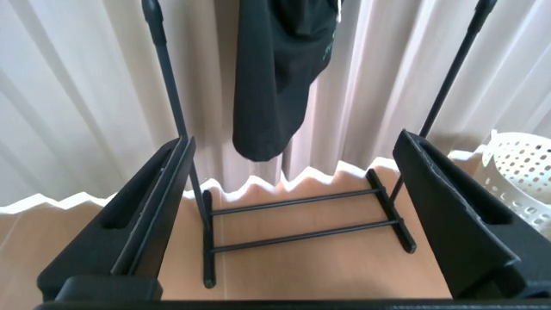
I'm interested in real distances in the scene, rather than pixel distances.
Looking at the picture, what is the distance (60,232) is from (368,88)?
1.391 meters

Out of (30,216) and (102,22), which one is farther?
(30,216)

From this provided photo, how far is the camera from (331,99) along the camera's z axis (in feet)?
3.429

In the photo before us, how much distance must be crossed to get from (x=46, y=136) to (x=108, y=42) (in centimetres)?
45.9

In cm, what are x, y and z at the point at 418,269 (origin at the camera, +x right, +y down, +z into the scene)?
(54.0, 42.9, 103.4)

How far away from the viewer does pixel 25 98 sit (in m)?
0.868

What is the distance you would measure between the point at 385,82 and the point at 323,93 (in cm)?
23.4

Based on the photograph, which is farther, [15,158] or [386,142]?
[386,142]

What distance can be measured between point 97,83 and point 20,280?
2.632 feet

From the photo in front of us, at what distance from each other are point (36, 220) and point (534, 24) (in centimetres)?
207.4

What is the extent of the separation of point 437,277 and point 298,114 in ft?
2.750

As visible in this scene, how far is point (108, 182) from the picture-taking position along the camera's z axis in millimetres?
1176

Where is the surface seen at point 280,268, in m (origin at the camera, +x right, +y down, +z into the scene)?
(0.027, 0.422, 1.041)

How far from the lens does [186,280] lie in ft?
3.309

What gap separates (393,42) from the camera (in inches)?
36.99

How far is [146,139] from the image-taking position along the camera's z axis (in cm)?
104.6

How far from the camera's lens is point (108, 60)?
81.6 centimetres

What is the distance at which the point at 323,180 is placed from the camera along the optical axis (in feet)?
4.448

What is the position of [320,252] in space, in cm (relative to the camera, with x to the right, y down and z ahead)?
(18.5, 38.1, 108.7)

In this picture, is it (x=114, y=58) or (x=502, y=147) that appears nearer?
(x=114, y=58)

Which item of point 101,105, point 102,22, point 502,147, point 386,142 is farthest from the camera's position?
point 386,142

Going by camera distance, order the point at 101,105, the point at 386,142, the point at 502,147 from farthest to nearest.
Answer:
the point at 386,142 > the point at 502,147 > the point at 101,105

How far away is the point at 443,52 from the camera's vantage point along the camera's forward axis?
1.008m
